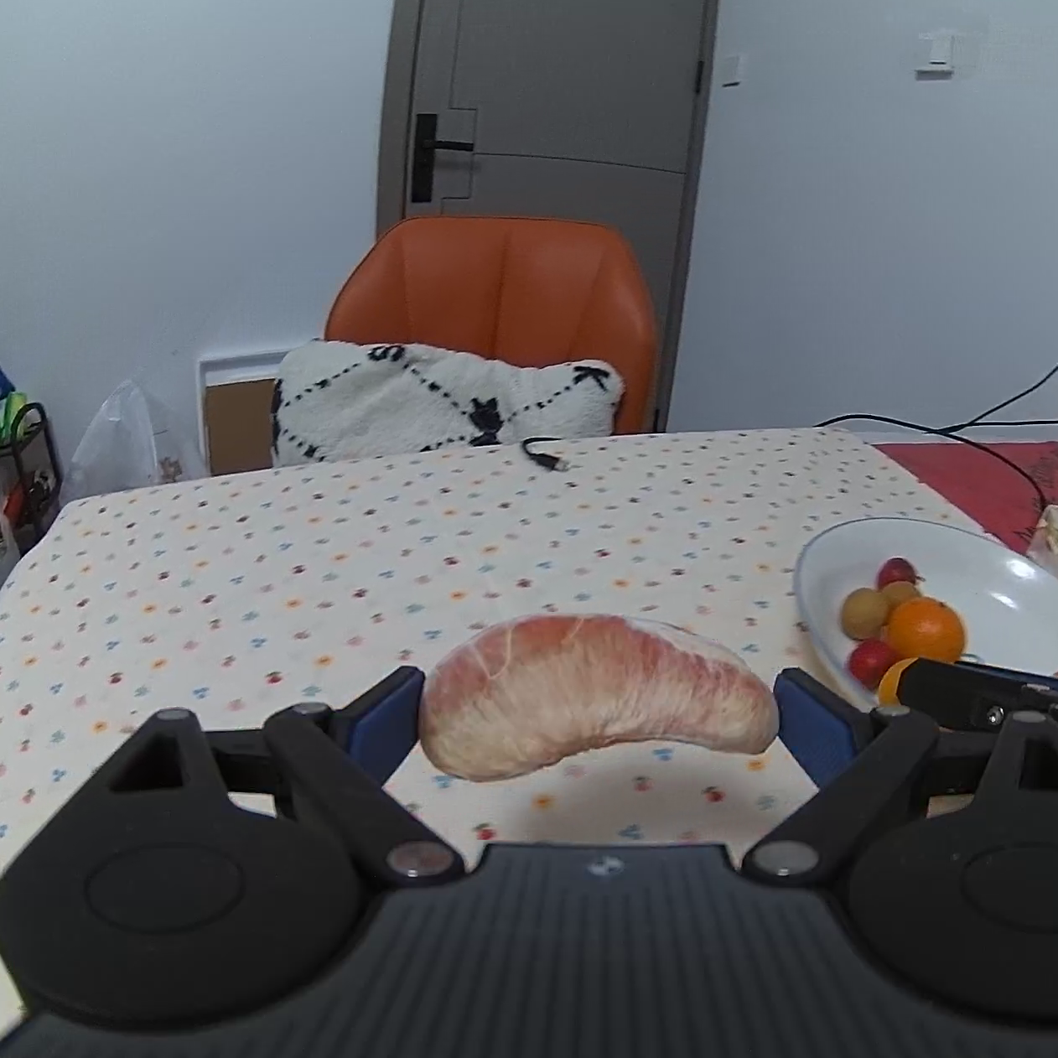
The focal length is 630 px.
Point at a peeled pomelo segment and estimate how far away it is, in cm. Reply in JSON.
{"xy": [533, 692], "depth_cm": 13.4}
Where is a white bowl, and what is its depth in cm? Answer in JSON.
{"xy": [1022, 620], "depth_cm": 31.8}
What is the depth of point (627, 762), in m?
0.241
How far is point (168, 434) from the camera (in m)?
1.251
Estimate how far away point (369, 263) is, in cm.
82.5
